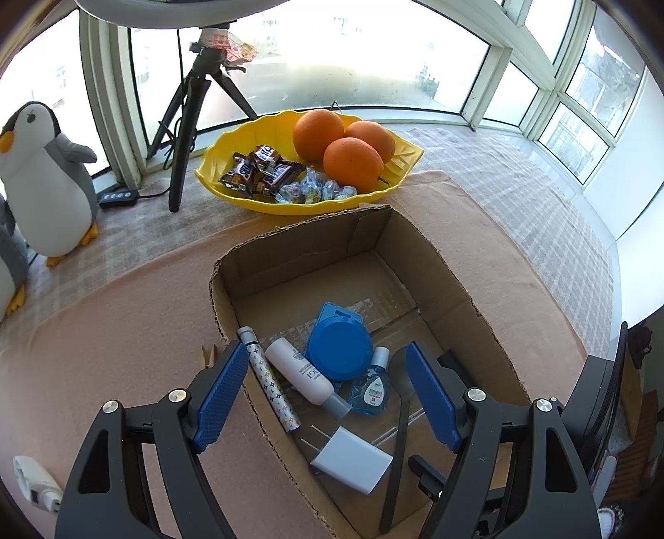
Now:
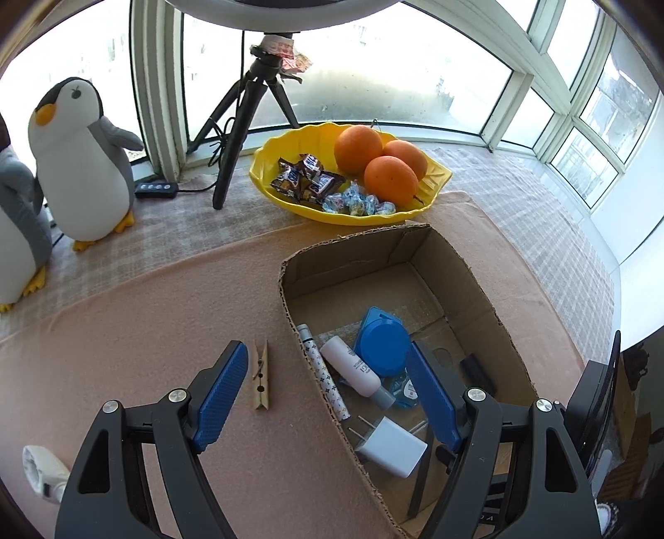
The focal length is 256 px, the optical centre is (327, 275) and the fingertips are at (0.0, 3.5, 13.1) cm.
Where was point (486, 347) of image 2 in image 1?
[465, 341]
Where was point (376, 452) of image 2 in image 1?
[330, 466]
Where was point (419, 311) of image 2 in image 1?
[385, 304]
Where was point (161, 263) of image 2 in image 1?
[120, 272]
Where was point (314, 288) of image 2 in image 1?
[264, 286]
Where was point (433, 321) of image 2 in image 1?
[403, 314]
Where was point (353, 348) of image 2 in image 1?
[302, 351]
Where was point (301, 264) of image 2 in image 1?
[240, 262]
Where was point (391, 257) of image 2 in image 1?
[350, 245]
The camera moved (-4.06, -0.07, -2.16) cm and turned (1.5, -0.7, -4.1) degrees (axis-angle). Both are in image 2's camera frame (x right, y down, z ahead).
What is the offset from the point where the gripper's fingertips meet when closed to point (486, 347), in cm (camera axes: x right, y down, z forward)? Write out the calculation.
Match in image 1: (465, 341)
Lens distortion: too large to triangulate
Depth ≈ 20.8 cm
Right of the camera ≈ 15.6 cm
Down from the camera ≈ 7.1 cm
Offset = (right, down, depth) - fingertips = (15.6, 7.1, 20.8) - (0.0, 3.5, 13.1) = (15.6, 3.6, 7.7) cm
Would closing now pinch that exact spot? no
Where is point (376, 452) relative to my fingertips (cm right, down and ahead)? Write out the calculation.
Match in image 1: (330, 466)
Lens distortion: too large to triangulate
Depth ≈ 15.0 cm
Right of the camera ≈ 3.5 cm
Down from the camera ≈ 12.8 cm
Offset = (right, down, depth) - fingertips = (3.5, 12.8, 15.0) - (0.0, 3.5, 13.1) = (3.5, 9.3, 1.9) cm
Would closing now pinch that exact spot? no
